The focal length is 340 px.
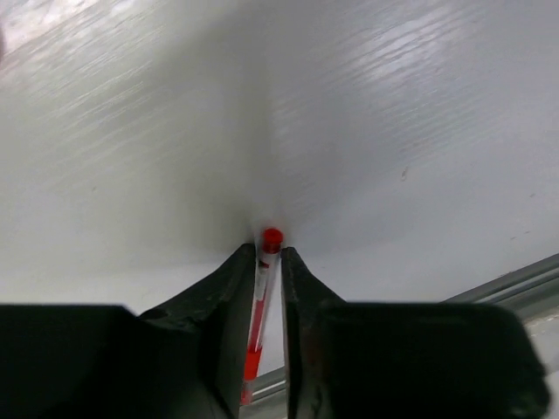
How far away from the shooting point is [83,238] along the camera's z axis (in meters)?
0.129

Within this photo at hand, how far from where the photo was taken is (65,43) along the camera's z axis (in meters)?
0.089

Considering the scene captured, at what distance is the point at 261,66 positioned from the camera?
0.102 meters

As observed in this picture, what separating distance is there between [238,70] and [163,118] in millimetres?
28

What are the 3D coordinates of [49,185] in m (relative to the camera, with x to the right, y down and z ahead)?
(-0.077, -0.009, 0.113)

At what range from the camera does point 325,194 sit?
0.450 feet

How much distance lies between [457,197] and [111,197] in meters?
0.142

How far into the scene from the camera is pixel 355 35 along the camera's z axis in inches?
3.97

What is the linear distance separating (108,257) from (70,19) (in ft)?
0.282

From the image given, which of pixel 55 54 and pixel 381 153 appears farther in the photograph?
pixel 381 153

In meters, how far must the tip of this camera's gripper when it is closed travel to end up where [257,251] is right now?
0.004

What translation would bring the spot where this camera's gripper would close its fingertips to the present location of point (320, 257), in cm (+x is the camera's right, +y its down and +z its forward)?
(2.5, 0.4, 1.1)

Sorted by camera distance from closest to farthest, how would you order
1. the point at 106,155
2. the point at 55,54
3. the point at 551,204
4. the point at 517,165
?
the point at 55,54
the point at 106,155
the point at 517,165
the point at 551,204

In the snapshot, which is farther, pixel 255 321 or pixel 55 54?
pixel 255 321

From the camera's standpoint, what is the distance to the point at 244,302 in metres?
0.130

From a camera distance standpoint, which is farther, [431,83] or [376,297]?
[376,297]

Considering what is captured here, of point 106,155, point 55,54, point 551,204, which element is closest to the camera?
point 55,54

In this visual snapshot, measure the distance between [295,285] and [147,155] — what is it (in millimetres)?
65

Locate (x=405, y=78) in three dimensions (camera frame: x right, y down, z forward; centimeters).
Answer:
(4.2, -4.4, 11.2)

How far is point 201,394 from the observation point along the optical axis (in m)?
0.069

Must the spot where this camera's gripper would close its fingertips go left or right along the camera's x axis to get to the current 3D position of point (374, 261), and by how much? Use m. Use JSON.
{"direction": "right", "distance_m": 0.053}

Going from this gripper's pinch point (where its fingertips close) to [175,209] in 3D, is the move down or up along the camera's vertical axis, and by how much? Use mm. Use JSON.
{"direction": "up", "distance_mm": 18}

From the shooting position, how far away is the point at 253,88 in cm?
10.6

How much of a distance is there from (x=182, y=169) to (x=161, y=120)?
1.9 centimetres

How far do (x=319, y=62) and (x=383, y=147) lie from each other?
4.2 cm

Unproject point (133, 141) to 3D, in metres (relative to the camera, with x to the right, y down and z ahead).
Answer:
(-0.047, -0.023, 0.109)

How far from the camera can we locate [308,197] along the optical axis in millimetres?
137
